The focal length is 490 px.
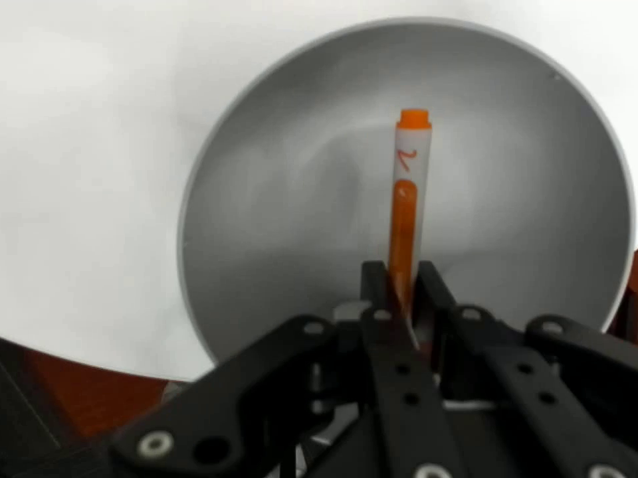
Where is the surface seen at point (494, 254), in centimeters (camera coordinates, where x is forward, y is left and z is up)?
(22.6, -8.1, -0.7)

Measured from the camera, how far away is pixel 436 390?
0.09 m

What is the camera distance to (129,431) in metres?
0.09

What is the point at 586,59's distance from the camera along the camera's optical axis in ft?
0.75

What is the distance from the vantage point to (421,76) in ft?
0.66

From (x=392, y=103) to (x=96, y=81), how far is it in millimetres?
130

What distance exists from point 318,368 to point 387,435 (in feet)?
0.14

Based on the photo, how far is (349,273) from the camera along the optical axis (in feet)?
0.77

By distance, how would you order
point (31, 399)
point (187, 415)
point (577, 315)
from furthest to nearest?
point (31, 399) → point (577, 315) → point (187, 415)

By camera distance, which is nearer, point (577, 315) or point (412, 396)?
point (412, 396)

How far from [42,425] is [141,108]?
1.15 meters

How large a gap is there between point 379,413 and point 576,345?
57 mm

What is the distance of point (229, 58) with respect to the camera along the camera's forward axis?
0.707ft

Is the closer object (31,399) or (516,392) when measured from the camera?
(516,392)

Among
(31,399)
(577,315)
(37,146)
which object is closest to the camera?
(577,315)

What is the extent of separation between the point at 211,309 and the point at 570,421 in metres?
0.13

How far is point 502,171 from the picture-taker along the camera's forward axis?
22.0cm

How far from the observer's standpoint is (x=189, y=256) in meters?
0.17

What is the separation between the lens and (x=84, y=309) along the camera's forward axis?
0.793 feet

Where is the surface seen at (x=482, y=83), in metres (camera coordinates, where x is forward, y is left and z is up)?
(0.196, -0.065, 0.062)

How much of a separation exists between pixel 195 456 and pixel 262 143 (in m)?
0.14

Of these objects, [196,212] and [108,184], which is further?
[108,184]

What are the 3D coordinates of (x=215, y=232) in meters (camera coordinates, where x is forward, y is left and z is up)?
(0.189, 0.040, 0.002)
